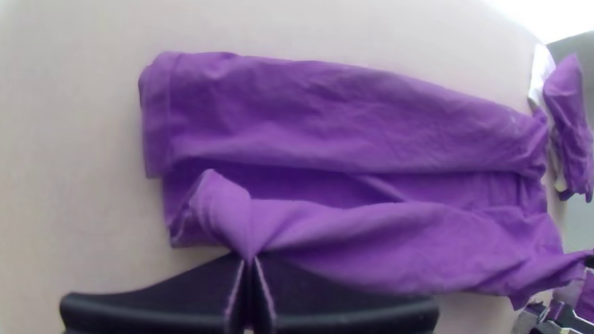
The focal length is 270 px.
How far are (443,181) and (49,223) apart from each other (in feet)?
1.30

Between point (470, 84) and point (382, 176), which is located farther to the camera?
point (470, 84)

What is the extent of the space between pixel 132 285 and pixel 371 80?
28.6 cm

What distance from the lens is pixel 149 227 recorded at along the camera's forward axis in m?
0.20

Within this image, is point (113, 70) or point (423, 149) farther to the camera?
point (423, 149)

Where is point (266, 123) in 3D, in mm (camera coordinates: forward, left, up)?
(206, 23, 34)

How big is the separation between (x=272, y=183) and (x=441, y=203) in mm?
179

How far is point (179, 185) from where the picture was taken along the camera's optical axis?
19.0 cm

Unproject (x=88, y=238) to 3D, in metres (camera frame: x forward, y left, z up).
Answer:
(0.185, 0.183, -0.063)

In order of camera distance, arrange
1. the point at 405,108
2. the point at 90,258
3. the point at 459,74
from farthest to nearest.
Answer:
the point at 459,74 > the point at 405,108 > the point at 90,258

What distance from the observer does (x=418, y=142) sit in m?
0.25

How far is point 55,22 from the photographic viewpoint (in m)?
0.17

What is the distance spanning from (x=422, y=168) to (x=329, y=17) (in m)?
0.18

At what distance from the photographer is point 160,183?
20.7 centimetres

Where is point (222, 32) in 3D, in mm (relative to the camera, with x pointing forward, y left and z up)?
(227, 64, 127)

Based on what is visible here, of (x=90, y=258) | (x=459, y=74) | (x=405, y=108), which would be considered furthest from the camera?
(x=459, y=74)

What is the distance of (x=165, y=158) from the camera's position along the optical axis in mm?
179

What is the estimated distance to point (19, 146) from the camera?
0.16m

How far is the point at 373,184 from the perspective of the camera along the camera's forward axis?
8.88 inches

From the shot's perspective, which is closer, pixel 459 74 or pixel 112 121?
pixel 112 121

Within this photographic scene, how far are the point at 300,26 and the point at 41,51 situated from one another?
0.28 metres

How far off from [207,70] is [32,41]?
225 millimetres

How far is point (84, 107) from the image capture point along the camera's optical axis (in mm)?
188
